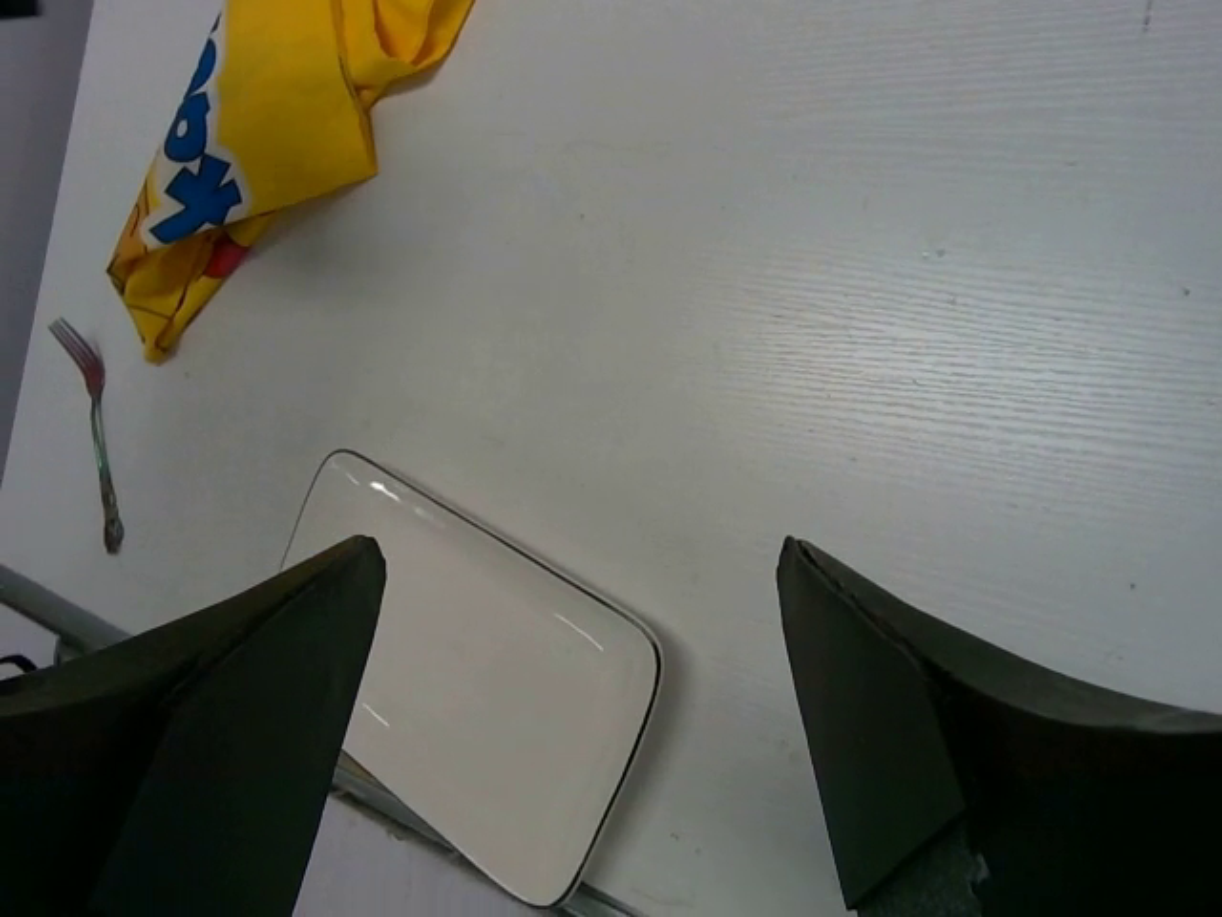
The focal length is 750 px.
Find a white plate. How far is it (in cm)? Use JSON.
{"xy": [503, 707], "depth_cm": 41.0}
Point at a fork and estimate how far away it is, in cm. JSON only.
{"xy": [69, 339], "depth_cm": 63.3}
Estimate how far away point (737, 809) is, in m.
0.347
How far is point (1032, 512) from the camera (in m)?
0.300
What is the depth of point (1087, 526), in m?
0.291
